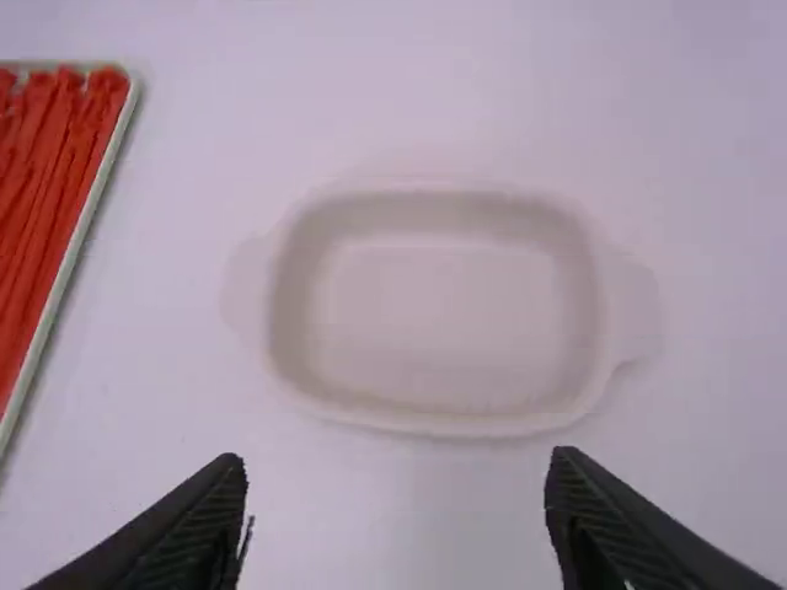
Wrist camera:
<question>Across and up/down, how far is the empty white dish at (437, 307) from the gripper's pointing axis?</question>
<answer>right: 2.5 centimeters and down: 6.4 centimeters</answer>
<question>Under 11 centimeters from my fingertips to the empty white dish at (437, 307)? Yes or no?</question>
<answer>no</answer>
